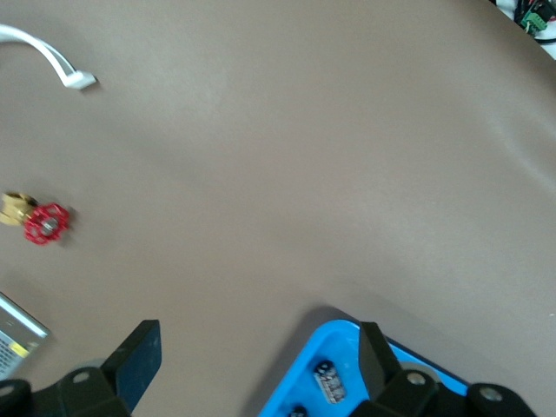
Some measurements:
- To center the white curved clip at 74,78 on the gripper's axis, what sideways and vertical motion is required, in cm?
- 22.0 cm to the left; 19.2 cm up.
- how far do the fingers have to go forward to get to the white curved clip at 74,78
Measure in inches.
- 8.9 in.
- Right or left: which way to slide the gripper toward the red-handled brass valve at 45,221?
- Left.
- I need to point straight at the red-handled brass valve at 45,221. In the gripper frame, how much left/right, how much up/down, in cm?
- 25.8 cm to the left; 3.2 cm up.
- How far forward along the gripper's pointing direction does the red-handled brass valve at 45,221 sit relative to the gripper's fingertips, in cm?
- 22.0 cm.
